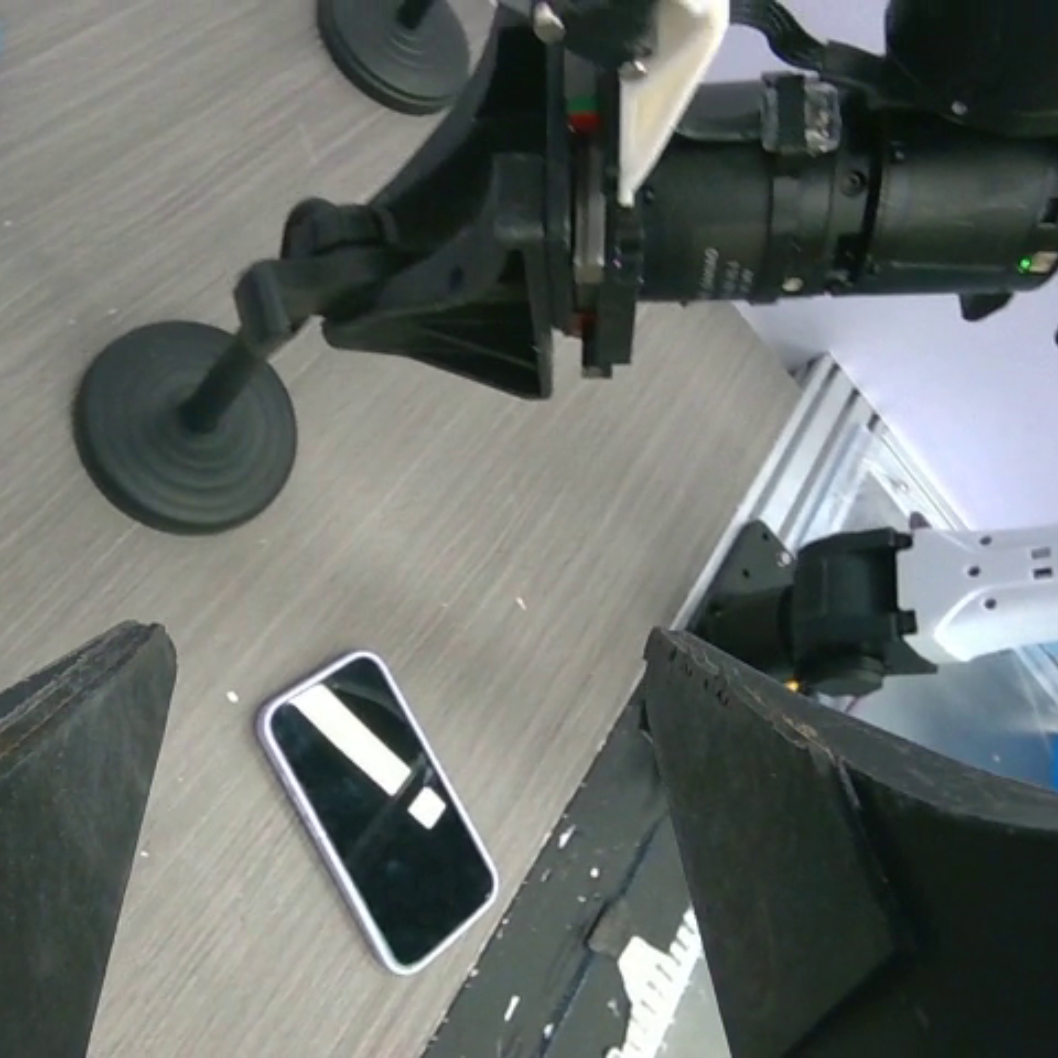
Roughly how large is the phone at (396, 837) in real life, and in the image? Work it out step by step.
True span ≈ 14.9 cm
Edges: (309, 680), (452, 939)
Apparent span = sqrt((452 - 309)^2 + (939 - 680)^2) = 296 px
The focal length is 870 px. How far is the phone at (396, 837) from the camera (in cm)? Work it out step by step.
Depth = focal length * true span / apparent span = 870 * 14.9 / 296 = 43.8 cm
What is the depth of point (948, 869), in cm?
6.5
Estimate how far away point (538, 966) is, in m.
0.47
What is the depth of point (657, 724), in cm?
14.0
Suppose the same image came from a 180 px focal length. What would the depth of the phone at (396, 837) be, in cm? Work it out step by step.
Depth = focal length * true span / apparent span = 180 * 14.9 / 296 = 9.1 cm
